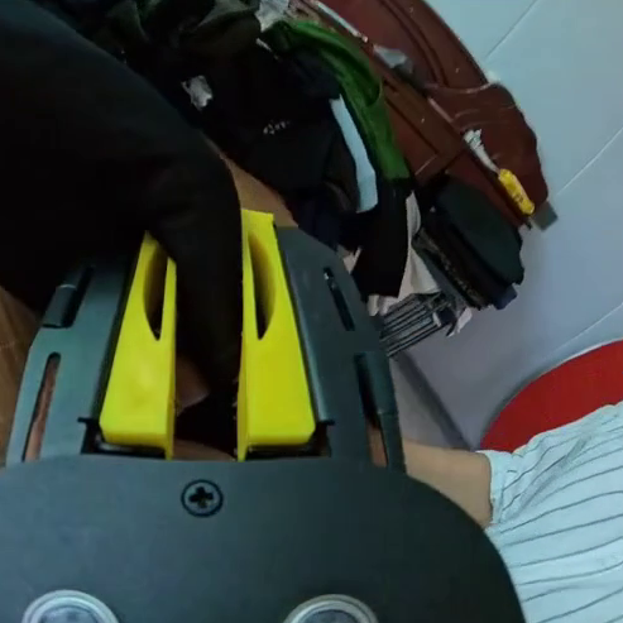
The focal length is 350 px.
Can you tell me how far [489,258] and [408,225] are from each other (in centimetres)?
46.6

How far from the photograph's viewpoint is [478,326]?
2947 millimetres

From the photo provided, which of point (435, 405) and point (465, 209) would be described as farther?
point (435, 405)

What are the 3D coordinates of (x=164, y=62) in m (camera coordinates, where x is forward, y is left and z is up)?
(0.998, 0.502, 0.909)

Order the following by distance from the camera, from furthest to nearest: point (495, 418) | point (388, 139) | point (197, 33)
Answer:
point (495, 418), point (388, 139), point (197, 33)

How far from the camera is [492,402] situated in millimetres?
3113

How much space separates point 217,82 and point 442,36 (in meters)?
1.939

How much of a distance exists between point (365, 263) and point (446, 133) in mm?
1179

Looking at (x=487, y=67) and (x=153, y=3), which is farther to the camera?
(x=487, y=67)

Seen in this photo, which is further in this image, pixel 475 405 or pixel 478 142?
pixel 475 405

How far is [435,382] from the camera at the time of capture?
3.278 m

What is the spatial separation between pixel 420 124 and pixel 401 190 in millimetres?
789

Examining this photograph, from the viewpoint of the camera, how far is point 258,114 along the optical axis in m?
1.336

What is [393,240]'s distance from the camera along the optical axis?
1.742m

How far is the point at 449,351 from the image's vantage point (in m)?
3.128

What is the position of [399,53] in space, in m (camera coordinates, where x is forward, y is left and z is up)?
(2.168, -0.779, 1.801)

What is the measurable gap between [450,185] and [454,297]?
64.2cm

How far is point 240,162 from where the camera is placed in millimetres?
1292

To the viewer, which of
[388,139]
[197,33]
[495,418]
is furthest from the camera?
[495,418]

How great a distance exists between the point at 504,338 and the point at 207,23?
3047 millimetres

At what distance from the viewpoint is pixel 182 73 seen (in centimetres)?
104.0

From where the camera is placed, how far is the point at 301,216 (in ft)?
4.610

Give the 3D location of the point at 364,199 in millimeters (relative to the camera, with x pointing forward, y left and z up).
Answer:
(1484, -241, 466)
